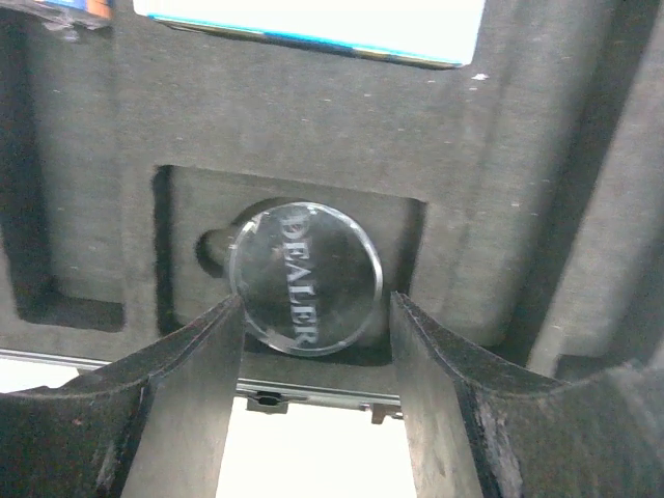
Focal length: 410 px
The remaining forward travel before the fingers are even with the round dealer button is 0.011 m.
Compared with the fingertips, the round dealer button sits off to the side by 0.005 m to the left.
